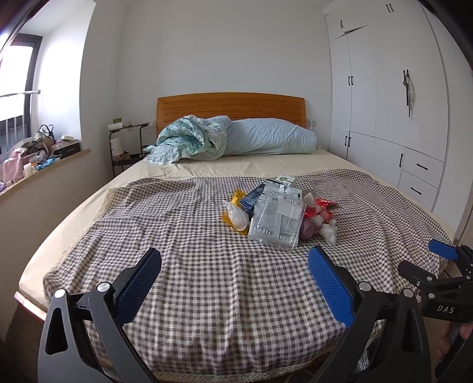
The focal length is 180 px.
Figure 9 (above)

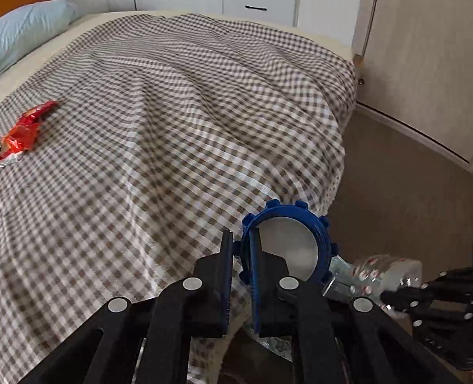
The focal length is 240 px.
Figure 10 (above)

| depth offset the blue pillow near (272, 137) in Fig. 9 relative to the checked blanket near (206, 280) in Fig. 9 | 3.4 feet. |
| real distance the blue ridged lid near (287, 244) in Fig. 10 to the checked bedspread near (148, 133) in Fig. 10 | 0.7 feet. |
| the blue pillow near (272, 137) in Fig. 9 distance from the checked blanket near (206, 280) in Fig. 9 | 4.2 feet. |
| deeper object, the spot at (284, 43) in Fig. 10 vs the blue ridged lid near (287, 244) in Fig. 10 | The spot at (284, 43) in Fig. 10. |
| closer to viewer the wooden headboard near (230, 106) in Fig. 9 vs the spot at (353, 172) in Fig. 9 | The spot at (353, 172) in Fig. 9. |
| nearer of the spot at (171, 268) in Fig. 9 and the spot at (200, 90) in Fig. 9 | The spot at (171, 268) in Fig. 9. |
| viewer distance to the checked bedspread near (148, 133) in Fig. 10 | 0.9 feet. |
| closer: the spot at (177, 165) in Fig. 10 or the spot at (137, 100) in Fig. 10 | The spot at (177, 165) in Fig. 10. |
